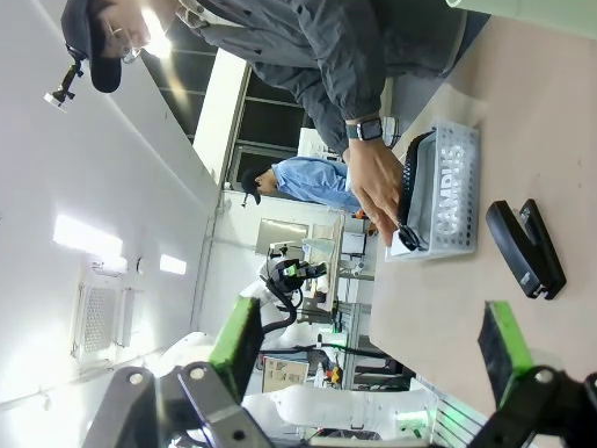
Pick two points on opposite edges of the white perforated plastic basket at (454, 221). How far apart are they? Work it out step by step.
Actual span ≈ 20.8 cm
Opposite edges: (429, 258), (474, 128)
Span in the image = sqrt((474 - 429)^2 + (258 - 128)^2) = 138 px
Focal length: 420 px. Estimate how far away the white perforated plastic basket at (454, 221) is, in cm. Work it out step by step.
Distance = focal length * actual span / span in the image = 420 * 20.8 / 138 = 63.3 cm
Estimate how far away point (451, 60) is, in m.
0.81
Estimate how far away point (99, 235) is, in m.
2.68
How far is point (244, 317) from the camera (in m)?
0.12
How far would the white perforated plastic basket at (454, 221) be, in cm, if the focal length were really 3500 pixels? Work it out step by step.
Distance = focal length * actual span / span in the image = 3500 * 20.8 / 138 = 527.5 cm
